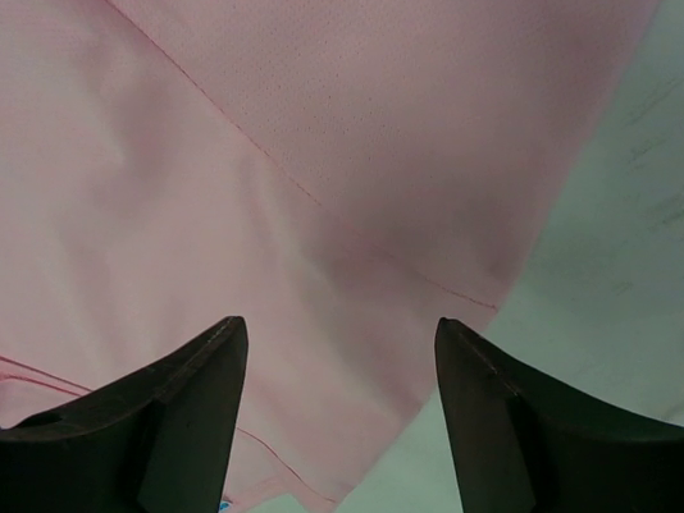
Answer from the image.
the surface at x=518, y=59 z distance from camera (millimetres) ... 137
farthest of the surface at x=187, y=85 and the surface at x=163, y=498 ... surface at x=187, y=85
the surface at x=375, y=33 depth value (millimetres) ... 140
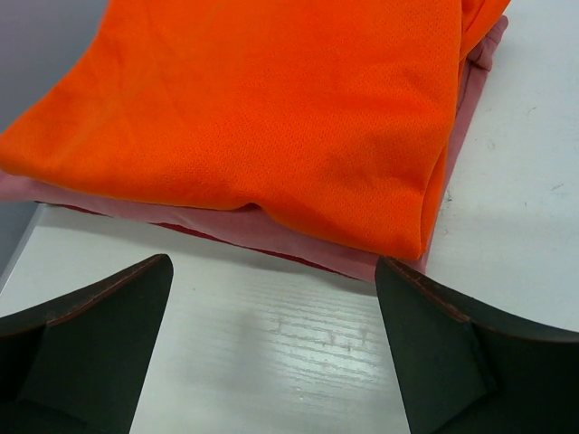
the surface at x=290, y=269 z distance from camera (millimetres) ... 212
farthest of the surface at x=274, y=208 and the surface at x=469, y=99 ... surface at x=469, y=99
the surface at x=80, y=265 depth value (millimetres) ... 243
